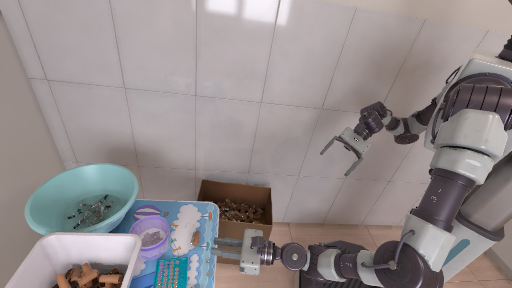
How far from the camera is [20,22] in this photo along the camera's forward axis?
2.856 feet

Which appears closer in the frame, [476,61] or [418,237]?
[418,237]

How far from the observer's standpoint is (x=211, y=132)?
3.971ft

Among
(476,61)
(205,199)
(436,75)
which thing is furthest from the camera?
(205,199)

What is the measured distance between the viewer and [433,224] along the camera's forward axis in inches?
17.84

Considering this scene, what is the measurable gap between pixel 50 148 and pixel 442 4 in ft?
5.99

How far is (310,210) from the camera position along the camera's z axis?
5.389ft

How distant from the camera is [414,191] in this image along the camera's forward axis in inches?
63.28

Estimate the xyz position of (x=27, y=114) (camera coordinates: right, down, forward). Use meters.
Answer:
(-0.953, -0.123, 0.998)

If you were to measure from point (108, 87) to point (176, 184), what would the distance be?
63.1cm

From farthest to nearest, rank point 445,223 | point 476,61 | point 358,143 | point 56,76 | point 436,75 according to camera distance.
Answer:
point 436,75, point 56,76, point 358,143, point 476,61, point 445,223

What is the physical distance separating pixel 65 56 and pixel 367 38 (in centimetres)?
122.5

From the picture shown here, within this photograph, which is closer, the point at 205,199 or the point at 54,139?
the point at 54,139

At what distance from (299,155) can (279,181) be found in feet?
0.73

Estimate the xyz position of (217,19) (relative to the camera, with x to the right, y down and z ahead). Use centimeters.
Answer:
(-14.7, -47.5, 91.3)

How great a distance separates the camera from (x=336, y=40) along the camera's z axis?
99.2 cm

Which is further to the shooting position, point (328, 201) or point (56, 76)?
point (328, 201)

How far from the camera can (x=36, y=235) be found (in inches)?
43.43

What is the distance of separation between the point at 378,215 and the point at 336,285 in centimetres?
79.5

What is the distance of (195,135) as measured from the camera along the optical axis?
1.22 metres

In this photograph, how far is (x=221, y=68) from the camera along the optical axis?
3.360 feet

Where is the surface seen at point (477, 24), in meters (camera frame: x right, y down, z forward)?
(0.923, -0.498, 0.997)

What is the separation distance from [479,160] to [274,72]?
777 millimetres
